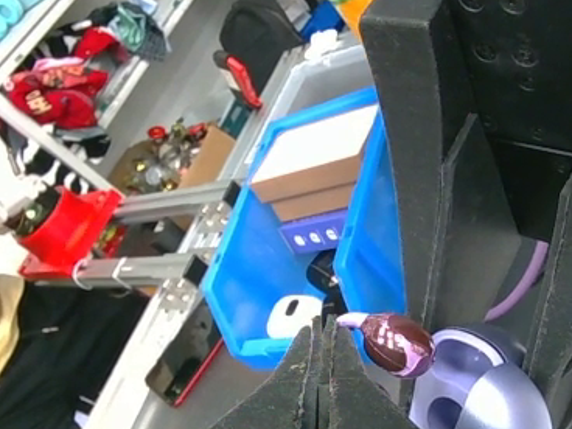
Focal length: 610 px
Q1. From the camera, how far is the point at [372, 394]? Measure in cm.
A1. 9.6

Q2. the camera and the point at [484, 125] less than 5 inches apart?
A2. No

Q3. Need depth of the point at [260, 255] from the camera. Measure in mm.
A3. 578

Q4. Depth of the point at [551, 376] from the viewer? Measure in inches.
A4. 5.4

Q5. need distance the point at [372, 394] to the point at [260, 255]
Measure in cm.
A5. 48.3

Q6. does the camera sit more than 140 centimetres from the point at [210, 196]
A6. No

